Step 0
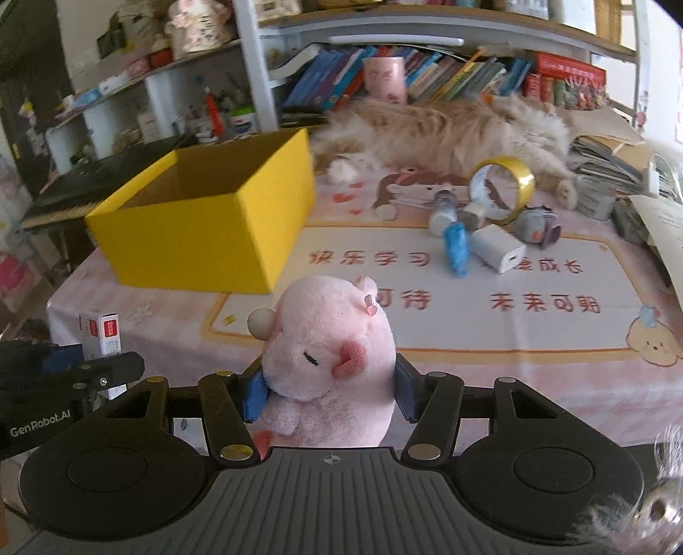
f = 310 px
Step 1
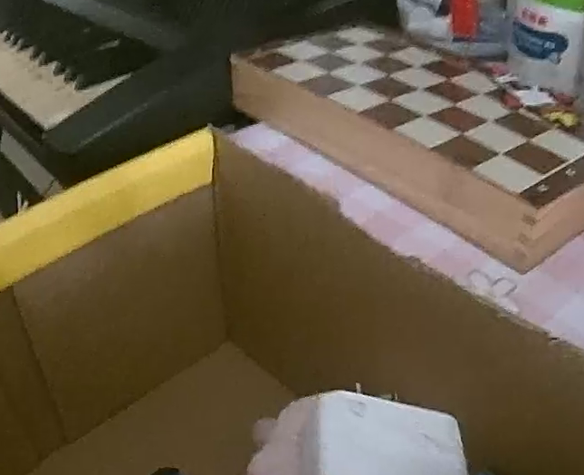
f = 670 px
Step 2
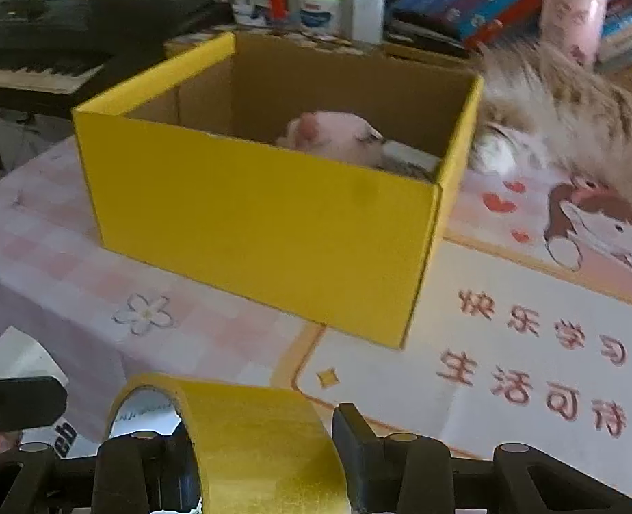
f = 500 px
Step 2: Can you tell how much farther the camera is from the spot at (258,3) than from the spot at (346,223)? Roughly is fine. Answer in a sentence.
The depth of the spot at (258,3) exceeds that of the spot at (346,223) by 24 in.
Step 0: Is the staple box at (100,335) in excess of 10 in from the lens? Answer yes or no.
No.
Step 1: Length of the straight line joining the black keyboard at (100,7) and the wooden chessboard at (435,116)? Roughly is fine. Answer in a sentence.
The segment joining the black keyboard at (100,7) and the wooden chessboard at (435,116) has a length of 17 in.
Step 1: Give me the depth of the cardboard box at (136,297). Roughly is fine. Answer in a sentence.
From where the picture was taken, the cardboard box at (136,297) is about 11 in away.
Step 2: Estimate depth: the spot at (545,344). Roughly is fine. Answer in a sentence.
The range from the camera to the spot at (545,344) is 13 in.
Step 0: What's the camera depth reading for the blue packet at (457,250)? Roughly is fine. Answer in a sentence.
From the lens, the blue packet at (457,250) is about 12 in away.
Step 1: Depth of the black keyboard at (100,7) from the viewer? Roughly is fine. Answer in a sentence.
The camera depth at the black keyboard at (100,7) is 27 in.
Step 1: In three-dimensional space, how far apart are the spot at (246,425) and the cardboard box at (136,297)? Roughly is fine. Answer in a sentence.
The straight-line distance between the spot at (246,425) and the cardboard box at (136,297) is 3 in.
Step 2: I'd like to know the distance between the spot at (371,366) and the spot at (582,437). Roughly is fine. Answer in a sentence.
Between the spot at (371,366) and the spot at (582,437), the distance is 6 in.
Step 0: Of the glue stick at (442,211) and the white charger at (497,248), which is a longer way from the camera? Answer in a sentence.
Between the glue stick at (442,211) and the white charger at (497,248), the greater distance from the camera belongs to the glue stick.
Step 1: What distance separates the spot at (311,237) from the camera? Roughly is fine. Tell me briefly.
The camera depth at the spot at (311,237) is 9 in.
